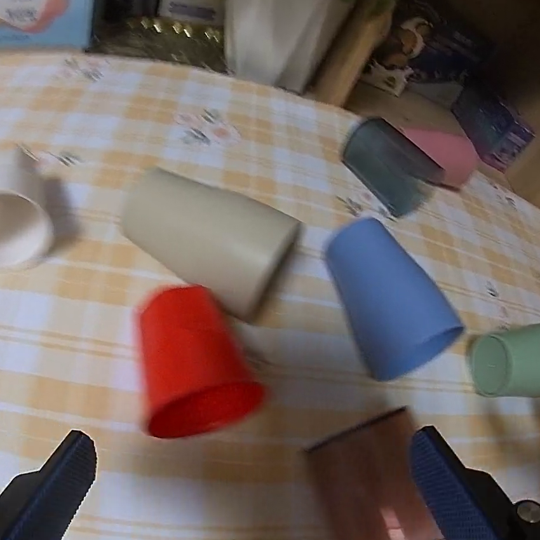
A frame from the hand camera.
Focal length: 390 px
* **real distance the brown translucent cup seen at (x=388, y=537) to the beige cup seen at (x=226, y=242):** 17.7 cm
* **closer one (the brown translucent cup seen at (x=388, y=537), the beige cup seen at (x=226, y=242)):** the brown translucent cup
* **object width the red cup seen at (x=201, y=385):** 5.0 cm
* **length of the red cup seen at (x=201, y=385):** 8.4 cm
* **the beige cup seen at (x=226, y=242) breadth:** 5.9 cm
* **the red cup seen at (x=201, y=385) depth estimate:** 16.8 cm
